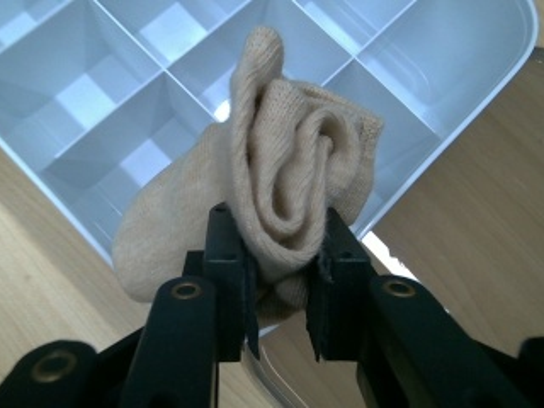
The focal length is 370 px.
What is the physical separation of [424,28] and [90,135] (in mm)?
216

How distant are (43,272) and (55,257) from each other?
0.01m

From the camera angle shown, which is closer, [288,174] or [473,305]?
[288,174]

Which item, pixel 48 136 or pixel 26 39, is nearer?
pixel 26 39

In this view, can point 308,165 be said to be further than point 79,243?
No

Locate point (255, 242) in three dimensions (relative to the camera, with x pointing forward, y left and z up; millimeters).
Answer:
(73, 3, -8)

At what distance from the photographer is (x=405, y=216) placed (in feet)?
0.81

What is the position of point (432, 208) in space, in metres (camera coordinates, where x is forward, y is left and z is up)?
(0.252, -0.104, -0.003)

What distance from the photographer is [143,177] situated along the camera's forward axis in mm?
224

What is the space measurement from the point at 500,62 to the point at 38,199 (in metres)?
0.28

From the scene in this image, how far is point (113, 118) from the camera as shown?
0.18 metres

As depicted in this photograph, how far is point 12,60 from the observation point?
0.18 metres

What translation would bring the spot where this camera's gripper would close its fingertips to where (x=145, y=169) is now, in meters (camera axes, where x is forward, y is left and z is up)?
(0.113, 0.078, 0.028)

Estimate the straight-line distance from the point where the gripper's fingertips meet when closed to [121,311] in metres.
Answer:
0.14

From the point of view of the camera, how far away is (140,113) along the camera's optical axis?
0.20 metres

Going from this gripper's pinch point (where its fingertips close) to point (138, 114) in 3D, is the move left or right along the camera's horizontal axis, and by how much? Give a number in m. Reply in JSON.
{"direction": "left", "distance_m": 0.072}

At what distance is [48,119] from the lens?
0.724ft

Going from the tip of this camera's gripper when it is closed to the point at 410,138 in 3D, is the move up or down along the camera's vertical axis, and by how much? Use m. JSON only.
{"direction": "up", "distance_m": 0.043}

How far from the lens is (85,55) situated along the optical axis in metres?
0.22

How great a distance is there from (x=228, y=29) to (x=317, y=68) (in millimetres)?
59

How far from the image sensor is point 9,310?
200mm

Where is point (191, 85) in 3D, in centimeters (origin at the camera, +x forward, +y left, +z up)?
(22.0, 4.9, 7.1)

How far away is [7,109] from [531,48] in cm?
28.4

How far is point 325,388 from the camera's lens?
22.1cm

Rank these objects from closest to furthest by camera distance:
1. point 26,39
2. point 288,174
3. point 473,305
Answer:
1. point 288,174
2. point 26,39
3. point 473,305

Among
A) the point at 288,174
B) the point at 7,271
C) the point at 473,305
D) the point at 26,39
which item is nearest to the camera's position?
the point at 288,174

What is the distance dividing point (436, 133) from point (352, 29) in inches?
4.51
